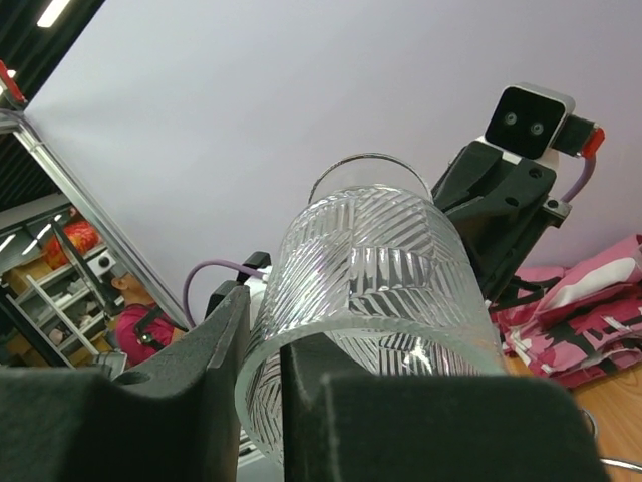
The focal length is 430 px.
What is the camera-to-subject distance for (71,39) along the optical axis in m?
2.746

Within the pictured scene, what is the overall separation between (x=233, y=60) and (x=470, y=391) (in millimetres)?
794

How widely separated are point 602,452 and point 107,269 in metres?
0.900

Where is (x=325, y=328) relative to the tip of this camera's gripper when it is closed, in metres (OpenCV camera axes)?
(0.021, 0.002, -0.045)

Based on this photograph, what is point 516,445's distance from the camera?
1.24 inches

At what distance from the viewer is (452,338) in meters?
0.106

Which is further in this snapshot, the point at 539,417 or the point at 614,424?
the point at 614,424

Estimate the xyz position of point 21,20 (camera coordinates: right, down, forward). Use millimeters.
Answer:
(-1693, -1249, 2263)

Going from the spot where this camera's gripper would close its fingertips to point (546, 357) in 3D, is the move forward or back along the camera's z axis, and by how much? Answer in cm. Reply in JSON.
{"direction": "forward", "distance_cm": 50.6}

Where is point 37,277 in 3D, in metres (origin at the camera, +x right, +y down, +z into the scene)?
(-2.826, 0.366, 4.037)

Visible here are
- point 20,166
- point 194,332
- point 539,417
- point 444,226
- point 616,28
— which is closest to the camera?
point 539,417

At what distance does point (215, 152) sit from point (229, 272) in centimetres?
24.5

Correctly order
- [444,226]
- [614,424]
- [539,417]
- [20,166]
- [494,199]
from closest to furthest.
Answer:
[539,417]
[444,226]
[494,199]
[614,424]
[20,166]

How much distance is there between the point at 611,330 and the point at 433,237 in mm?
626

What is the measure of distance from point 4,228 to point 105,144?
426.0 centimetres

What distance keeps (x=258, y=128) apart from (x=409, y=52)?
0.282m

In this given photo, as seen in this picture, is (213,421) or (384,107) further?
(384,107)

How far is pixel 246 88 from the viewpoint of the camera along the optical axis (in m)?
0.754

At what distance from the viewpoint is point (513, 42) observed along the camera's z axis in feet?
2.175

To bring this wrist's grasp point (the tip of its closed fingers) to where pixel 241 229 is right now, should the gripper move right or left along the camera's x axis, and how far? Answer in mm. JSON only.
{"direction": "left", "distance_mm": 141}

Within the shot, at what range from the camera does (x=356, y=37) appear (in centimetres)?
69.4

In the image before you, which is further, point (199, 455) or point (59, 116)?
point (59, 116)

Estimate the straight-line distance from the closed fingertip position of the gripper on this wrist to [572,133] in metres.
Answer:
0.250

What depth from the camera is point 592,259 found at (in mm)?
700

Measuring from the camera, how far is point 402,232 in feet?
0.426

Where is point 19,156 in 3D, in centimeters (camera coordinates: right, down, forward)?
(-273.3, -77.0, 364.3)

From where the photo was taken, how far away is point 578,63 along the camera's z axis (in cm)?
65.9
